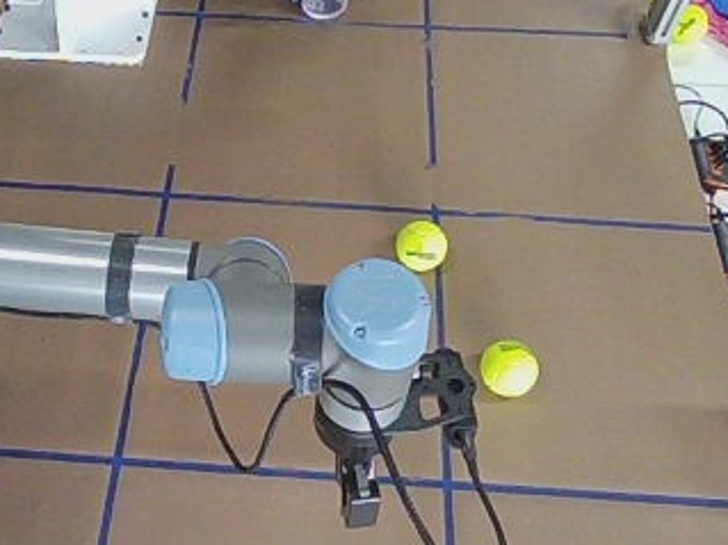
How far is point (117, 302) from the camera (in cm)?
73.0
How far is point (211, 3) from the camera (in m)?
1.499
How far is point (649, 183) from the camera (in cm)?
126.6
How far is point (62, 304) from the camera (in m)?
0.736
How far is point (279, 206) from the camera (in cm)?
123.7
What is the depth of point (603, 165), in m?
1.290
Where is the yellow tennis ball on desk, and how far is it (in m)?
(694, 23), 1.548 m
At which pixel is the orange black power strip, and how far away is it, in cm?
(713, 156), 138.2 cm
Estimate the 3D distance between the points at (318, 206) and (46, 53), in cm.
54.4
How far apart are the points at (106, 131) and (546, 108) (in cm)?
70.5
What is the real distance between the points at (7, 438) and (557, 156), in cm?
89.0
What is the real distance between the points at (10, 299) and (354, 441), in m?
0.321
